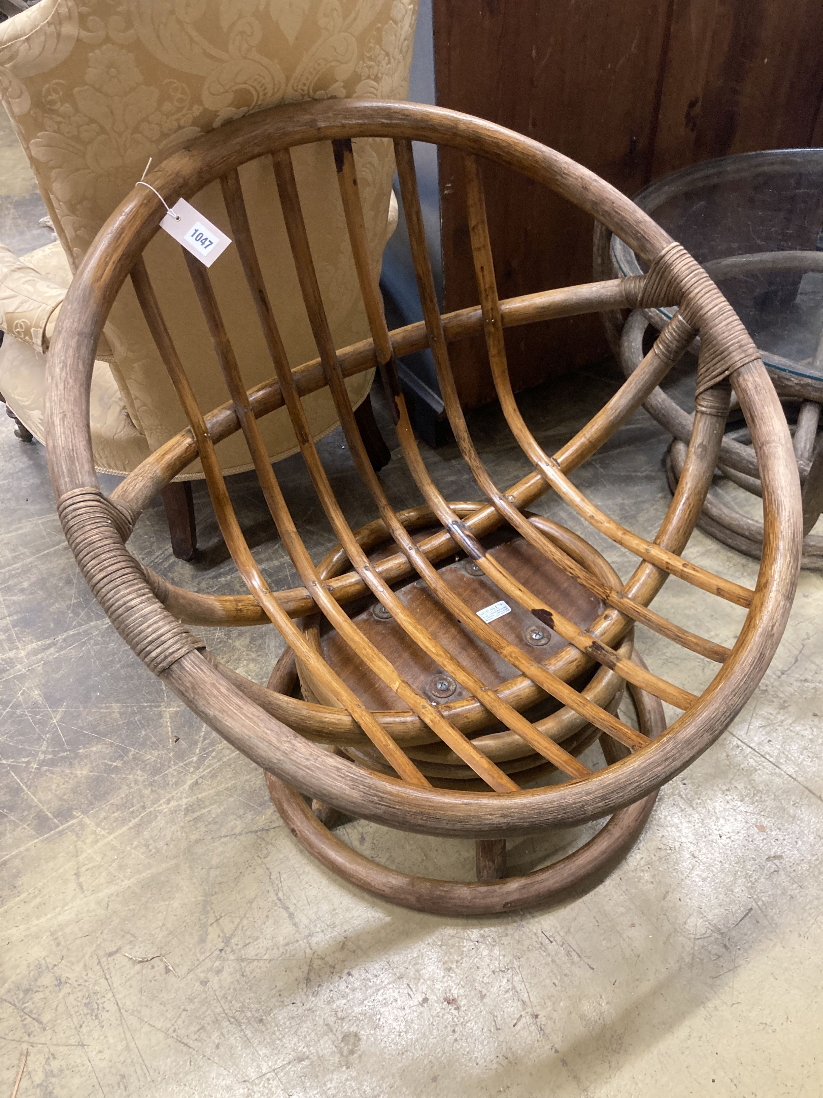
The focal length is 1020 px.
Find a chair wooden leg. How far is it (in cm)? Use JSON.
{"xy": [180, 518], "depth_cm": 177.2}
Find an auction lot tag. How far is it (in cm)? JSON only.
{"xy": [196, 232], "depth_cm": 111.9}
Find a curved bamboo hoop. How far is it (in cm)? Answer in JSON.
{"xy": [581, 650], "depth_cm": 120.3}
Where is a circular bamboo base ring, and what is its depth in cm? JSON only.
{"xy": [476, 894], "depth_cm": 129.8}
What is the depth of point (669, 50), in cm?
177.3
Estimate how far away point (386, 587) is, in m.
1.300
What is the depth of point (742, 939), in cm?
131.1
